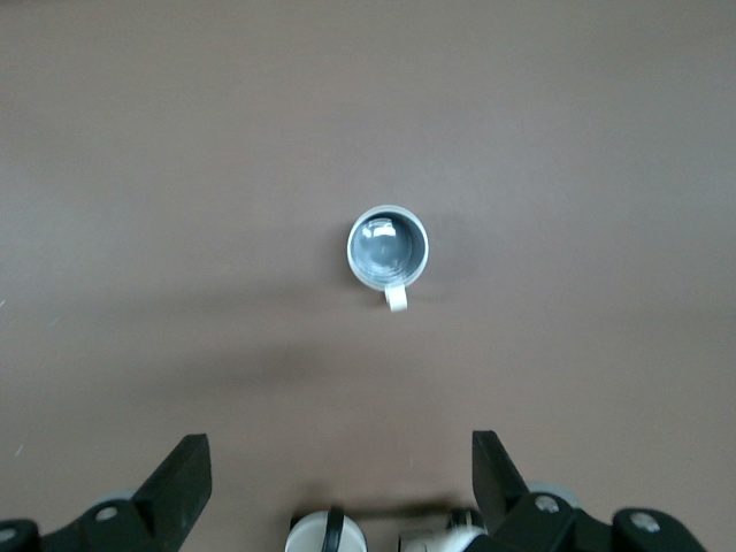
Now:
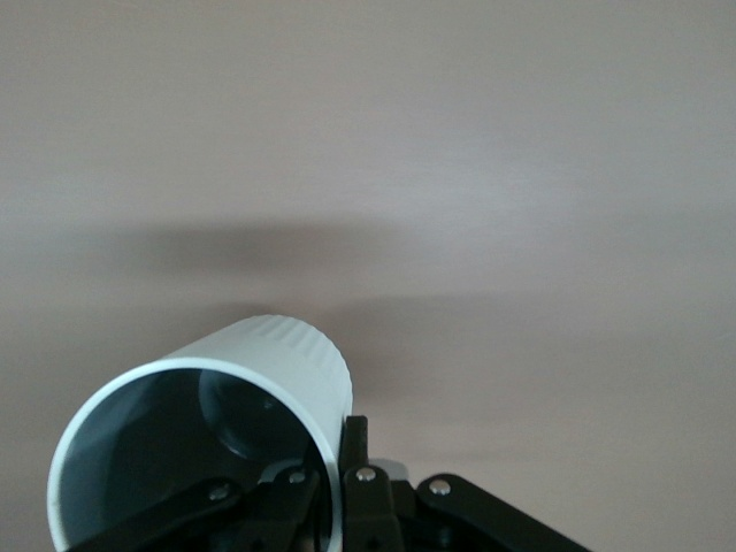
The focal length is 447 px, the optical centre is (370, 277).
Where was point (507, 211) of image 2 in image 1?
[425, 175]
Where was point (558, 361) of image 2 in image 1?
[458, 251]
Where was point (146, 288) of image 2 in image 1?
[248, 222]
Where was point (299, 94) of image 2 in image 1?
[320, 124]
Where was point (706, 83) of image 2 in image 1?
[517, 108]
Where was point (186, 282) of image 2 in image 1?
[268, 218]
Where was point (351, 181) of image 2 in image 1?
[347, 164]
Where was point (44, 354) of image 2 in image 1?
[196, 260]
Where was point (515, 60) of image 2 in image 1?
[423, 102]
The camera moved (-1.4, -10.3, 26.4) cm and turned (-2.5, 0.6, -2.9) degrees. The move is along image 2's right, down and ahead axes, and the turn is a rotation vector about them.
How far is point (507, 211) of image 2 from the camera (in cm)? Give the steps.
Match in image 1: (425, 175)
Lens distortion: small
Without the rotation = (425, 175) rotated by (2.5, -0.6, 2.9) degrees = (426, 157)
Disparity in x = 426 - 507 = -81 px
Pixels from centre = 426 - 370 = 56 px
Depth = (focal length · move right - pixels from centre · move ahead) / disparity = (447 · (-1.4) - 56 · 26.4) / (-81) = (-625.8 - 1478.4) / (-81) = -2104.2 / (-81) = 26.0 cm
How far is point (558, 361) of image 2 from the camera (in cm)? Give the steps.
Match in image 1: (458, 251)
Lens distortion: small
Without the rotation = (458, 251) rotated by (2.5, -0.6, 2.9) degrees = (455, 236)
Disparity in y = 236 - 361 = -125 px
Pixels from centre = 236 - 277 = -41 px
Depth = (focal length · move down - pixels from centre · move ahead) / disparity = (447 · (-10.3) - (-41) · 26.4) / (-125) = (-4604.1 - (-1082.4)) / (-125) = -3521.7 / (-125) = 28.2 cm
